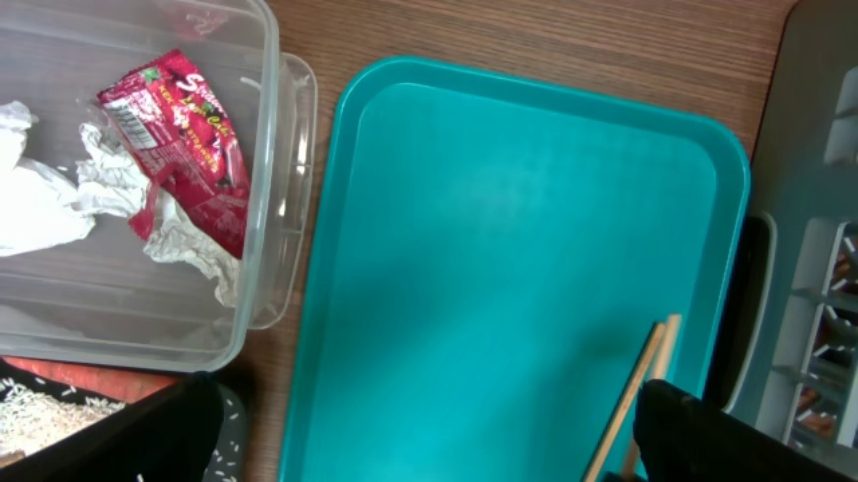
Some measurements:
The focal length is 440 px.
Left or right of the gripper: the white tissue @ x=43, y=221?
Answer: left
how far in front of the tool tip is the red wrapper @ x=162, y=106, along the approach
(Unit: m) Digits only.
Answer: 0.209
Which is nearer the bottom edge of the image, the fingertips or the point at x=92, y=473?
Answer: the point at x=92, y=473
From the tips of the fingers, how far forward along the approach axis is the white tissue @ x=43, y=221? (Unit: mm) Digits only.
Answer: 184
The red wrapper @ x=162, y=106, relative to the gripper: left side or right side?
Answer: left
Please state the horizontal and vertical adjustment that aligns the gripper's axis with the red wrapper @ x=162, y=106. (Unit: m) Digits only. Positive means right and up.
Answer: (-0.167, 0.030)
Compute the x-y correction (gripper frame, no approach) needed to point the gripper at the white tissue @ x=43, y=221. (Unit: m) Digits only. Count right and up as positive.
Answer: (-0.249, -0.038)
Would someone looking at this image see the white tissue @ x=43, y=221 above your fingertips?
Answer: yes
